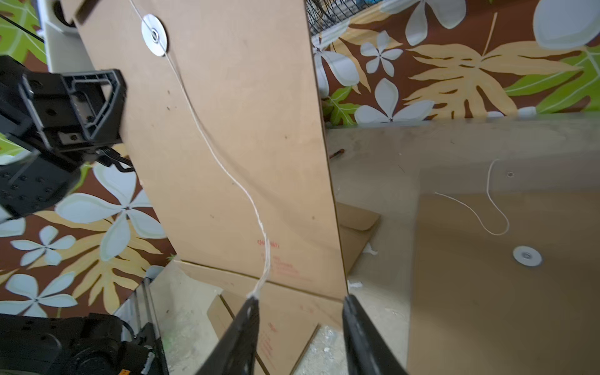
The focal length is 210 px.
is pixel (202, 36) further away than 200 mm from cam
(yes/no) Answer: No
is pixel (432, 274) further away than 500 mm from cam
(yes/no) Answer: No
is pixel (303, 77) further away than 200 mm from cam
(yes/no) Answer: No
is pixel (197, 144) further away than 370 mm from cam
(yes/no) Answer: No
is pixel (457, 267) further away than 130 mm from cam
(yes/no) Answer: Yes
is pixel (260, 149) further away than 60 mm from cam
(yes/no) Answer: Yes
